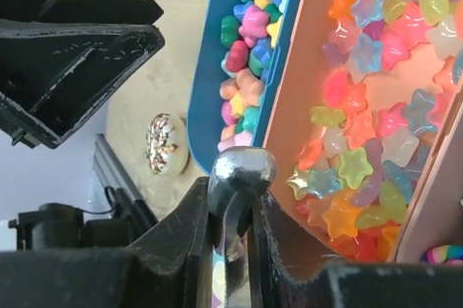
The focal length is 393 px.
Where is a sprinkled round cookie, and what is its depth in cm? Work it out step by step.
Position in the image: (163, 143)
Endpoints: (167, 113), (167, 176)
Size in the image = 176 - 113 = 63 px
Real size ~ 6.7 cm
Depth = focal length * real size / size in the image = 393 * 6.7 / 63 = 41.8 cm
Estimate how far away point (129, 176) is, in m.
0.61
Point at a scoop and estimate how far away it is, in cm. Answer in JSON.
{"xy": [242, 177], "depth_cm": 9.2}
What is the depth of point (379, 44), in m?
0.20
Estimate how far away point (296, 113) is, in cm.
23.2
